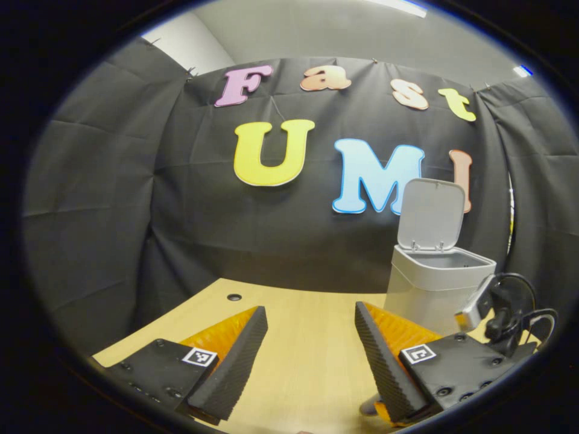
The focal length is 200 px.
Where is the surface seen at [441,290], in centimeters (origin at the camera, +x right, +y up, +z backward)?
(29.3, -16.4, -26.1)

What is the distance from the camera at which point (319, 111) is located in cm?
71.9

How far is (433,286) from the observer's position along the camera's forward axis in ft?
0.883

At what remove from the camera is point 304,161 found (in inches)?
29.17

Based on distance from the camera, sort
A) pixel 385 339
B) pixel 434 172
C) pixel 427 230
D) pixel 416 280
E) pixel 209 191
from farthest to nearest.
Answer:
pixel 209 191 → pixel 434 172 → pixel 427 230 → pixel 416 280 → pixel 385 339

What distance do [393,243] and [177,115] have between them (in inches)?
54.44

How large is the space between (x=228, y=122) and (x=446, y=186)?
93.6 cm

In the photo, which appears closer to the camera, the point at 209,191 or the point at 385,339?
the point at 385,339

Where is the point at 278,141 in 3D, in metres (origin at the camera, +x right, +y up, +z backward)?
(-0.051, 0.363, -0.765)

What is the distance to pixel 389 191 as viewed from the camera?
0.683 m

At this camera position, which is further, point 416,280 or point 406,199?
point 406,199

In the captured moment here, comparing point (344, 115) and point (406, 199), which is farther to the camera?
point (344, 115)

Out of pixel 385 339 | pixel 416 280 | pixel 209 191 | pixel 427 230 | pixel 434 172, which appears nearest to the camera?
pixel 385 339

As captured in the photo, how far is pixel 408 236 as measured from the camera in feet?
1.503

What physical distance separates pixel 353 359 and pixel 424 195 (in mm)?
539

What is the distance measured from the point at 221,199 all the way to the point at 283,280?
489 millimetres

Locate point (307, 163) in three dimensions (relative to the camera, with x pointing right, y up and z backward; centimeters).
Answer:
(6.8, 24.2, -73.9)

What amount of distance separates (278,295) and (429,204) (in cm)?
67.5

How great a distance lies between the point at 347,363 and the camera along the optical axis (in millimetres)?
331

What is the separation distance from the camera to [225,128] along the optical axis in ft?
2.627

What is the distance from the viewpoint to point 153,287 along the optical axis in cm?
90.0

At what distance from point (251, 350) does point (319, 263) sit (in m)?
0.695

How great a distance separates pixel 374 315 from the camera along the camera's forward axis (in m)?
0.113
